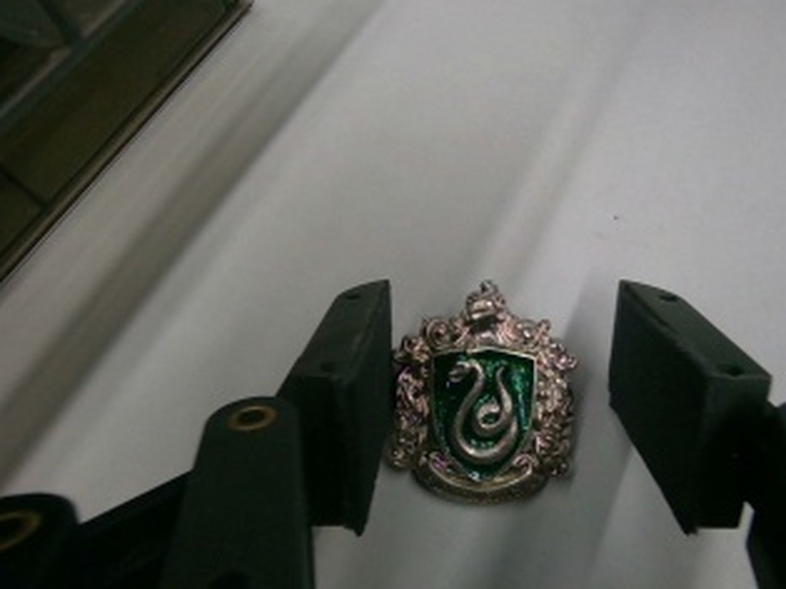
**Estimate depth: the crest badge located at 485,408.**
9.9 cm

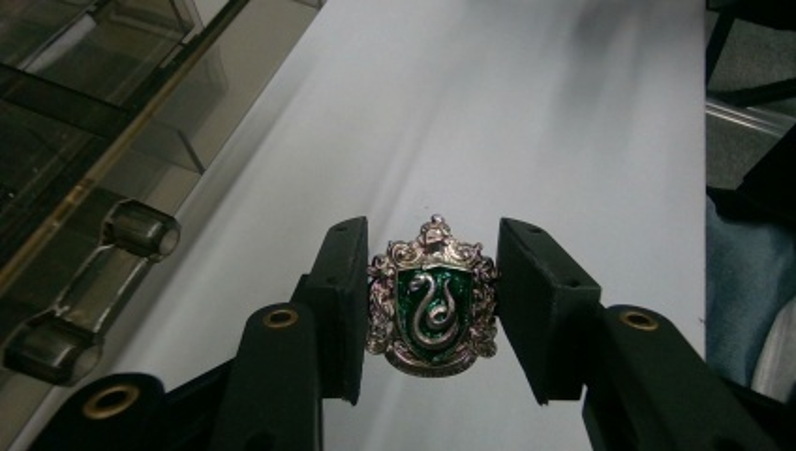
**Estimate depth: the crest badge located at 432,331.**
8.4 cm

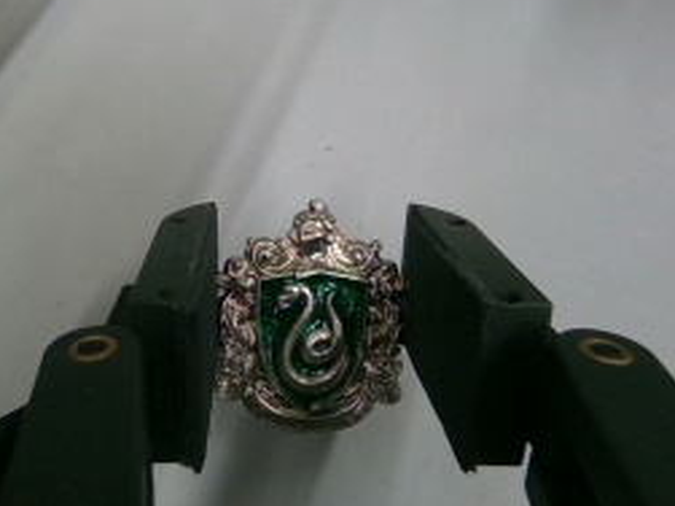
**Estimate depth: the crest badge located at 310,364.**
8.4 cm

